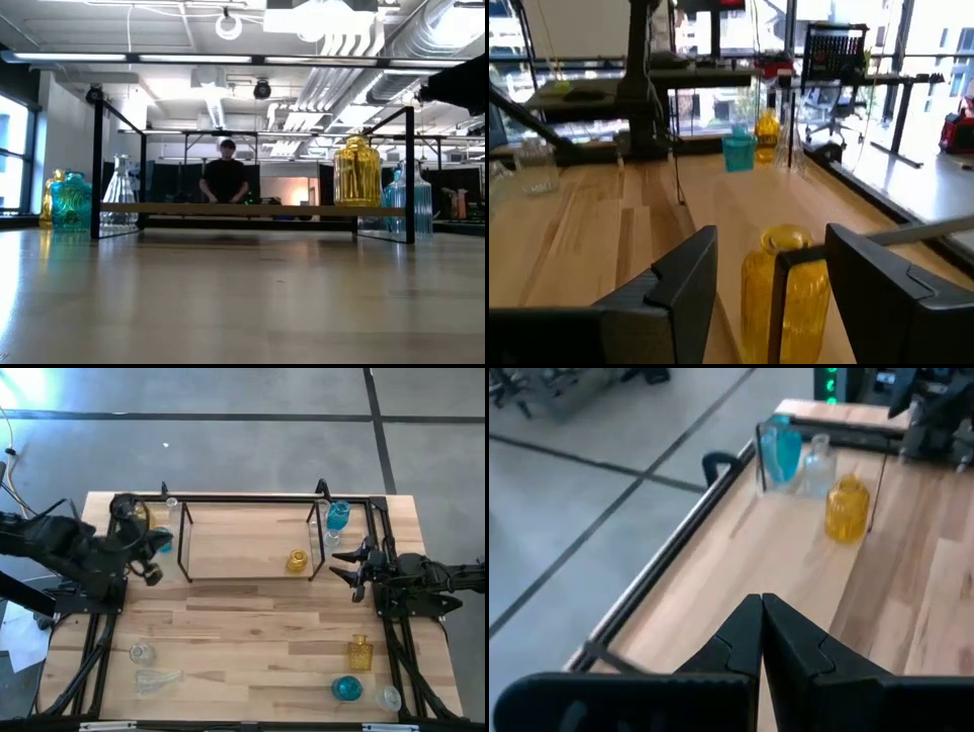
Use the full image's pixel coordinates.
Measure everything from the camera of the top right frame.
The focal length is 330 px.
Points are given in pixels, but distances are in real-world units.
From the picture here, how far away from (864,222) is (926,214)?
2073mm

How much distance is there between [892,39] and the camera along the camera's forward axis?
3573mm

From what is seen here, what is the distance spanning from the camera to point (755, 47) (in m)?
3.16

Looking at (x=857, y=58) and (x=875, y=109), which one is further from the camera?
(x=875, y=109)

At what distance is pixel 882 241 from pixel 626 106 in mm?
645

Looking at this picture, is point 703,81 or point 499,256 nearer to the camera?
point 499,256

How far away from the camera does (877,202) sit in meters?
0.54

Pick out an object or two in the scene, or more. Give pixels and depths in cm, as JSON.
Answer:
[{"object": "shelved amber vase", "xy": [807, 303], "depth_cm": 21.5}]

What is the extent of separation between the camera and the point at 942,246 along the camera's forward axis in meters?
0.42

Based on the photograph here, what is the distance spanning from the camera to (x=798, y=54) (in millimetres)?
3008

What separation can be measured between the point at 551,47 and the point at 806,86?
7.451 ft

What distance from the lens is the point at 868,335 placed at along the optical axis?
7.6cm

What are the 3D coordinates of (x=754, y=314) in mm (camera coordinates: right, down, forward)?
(16, 92, 225)

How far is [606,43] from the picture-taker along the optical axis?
3013 millimetres

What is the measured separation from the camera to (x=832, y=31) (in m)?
2.29

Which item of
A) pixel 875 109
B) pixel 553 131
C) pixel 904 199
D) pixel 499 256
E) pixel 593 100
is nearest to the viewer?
pixel 499 256

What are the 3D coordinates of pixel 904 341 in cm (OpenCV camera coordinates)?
(3.4, 3.1, 6.2)

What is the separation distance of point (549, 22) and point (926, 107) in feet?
13.27
